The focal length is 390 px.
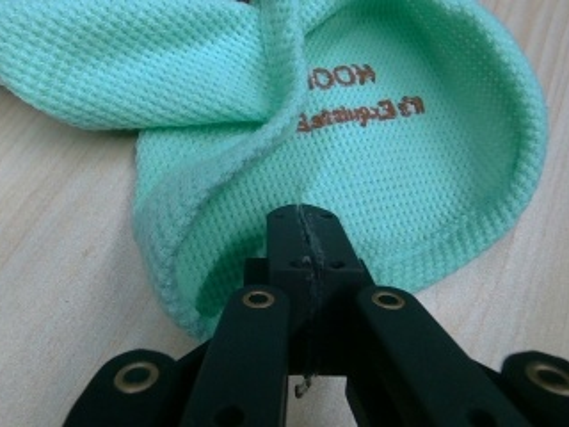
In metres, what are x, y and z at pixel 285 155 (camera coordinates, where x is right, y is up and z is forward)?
(0.000, 0.015, 0.102)

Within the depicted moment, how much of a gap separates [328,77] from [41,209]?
94 mm

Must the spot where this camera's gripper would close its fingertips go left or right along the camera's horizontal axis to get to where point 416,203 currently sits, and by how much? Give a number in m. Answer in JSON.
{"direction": "right", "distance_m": 0.032}

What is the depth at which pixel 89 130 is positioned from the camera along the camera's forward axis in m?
0.120

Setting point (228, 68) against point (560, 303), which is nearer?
point (228, 68)

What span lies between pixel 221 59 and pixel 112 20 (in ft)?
0.098

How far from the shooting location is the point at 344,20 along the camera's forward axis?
12.6 cm

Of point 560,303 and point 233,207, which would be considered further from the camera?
point 560,303

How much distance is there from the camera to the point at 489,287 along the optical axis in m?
0.122

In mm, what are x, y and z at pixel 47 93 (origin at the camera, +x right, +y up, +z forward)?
(-63, 32, 98)

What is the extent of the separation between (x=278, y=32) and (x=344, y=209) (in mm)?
50

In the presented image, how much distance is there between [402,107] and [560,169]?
70mm

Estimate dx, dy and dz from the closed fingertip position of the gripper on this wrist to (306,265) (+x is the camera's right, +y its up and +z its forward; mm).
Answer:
(1, -3, -37)

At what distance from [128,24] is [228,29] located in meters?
0.027

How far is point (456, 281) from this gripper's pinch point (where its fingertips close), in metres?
0.051

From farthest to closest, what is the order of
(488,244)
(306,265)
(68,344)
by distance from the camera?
(488,244) → (68,344) → (306,265)

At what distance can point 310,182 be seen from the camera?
0.334 ft

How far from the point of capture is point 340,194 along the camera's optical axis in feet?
0.334

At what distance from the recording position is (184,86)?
108mm

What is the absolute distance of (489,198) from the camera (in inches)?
4.44

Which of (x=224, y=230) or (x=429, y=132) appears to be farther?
(x=429, y=132)

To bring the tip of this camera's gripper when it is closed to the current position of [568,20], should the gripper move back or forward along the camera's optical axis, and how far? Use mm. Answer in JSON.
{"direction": "forward", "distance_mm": 57}

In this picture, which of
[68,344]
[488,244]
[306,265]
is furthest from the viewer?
[488,244]

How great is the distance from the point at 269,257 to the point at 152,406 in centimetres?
3.7

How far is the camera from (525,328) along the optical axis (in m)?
0.120

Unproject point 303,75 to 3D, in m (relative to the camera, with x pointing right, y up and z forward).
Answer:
(0.005, 0.037, 0.103)

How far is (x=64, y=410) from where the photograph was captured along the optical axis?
0.305 feet
